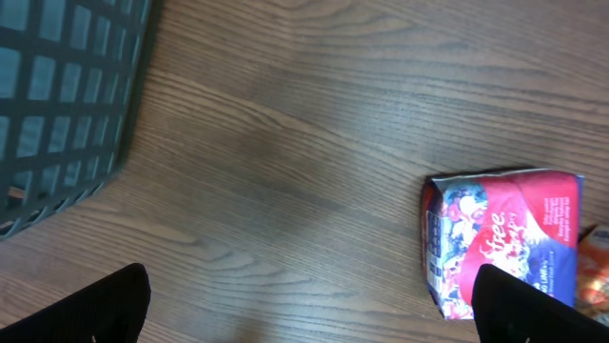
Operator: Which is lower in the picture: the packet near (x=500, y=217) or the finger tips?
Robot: the finger tips
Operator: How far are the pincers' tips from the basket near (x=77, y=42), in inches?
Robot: about 8.5 in
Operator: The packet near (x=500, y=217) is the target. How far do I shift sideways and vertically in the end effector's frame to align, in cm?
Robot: right 16.8 cm, down 7.9 cm
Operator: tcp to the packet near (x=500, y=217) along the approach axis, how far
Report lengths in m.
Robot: about 0.150 m
